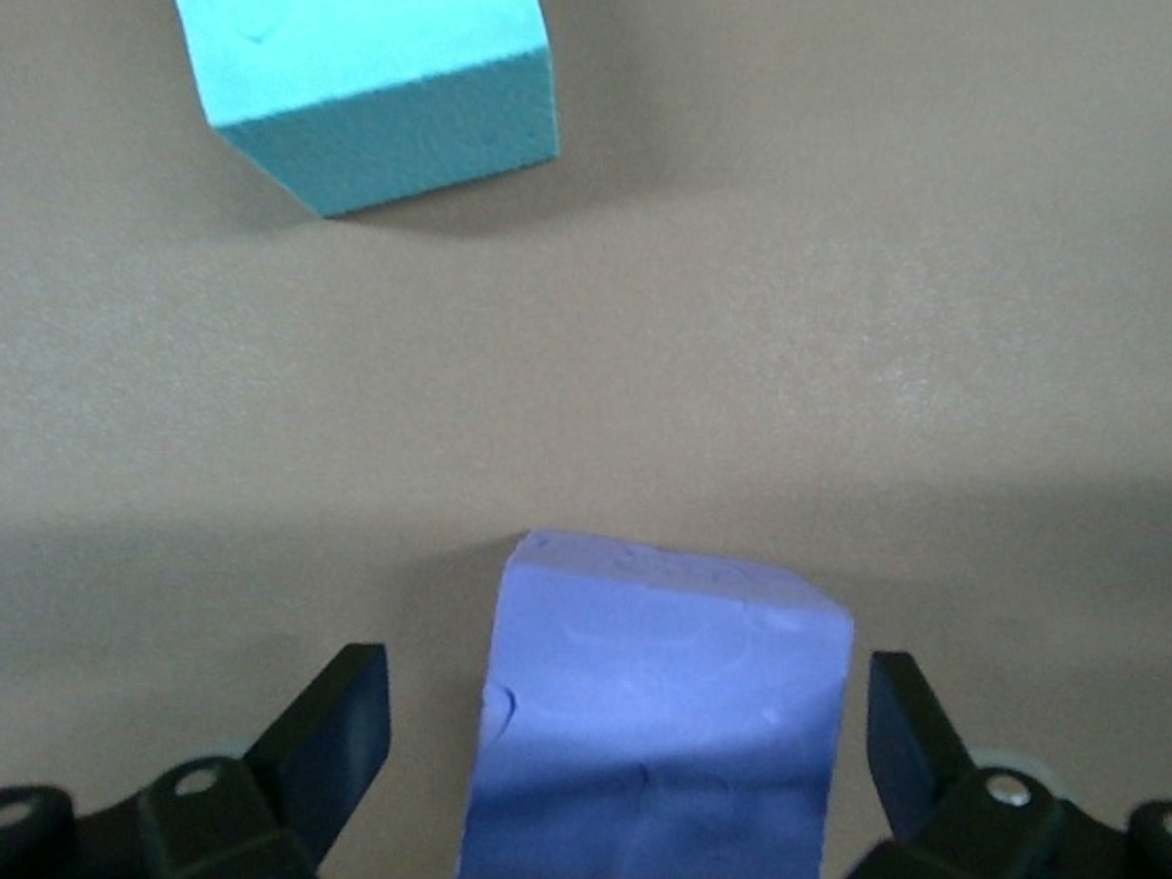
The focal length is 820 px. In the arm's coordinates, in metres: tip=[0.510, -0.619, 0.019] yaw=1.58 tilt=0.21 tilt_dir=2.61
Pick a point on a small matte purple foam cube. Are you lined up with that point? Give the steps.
Small matte purple foam cube: pixel (656, 713)
Spot straight below the gripper: (629, 691)
Gap right in the image ≈ 0.003 m
Gap up in the image ≈ 0.005 m, ignoring height (the point only appears below the landing spot because of the viewpoint)
Image right, in the arm's axes = (cos(yaw), sin(yaw)) = (cos(1.58), sin(1.58)) = (-0.009, 1.000)
Image up, in the arm's axes = (-sin(yaw), cos(yaw)) = (-1.000, -0.009)
Move = gap right × image right + gap up × image up = 0.003 × (-0.009, 1.000) + 0.005 × (-1.000, -0.009) = (-0.005, 0.003) m
New position = tip + move = (0.510, -0.619) + (-0.005, 0.003) = (0.505, -0.616) m
Length of the move = √((-0.005)² + 0.003²) = 0.006 m
Lined up (within 0.02 m)? 0.006 < 0.02, so yes
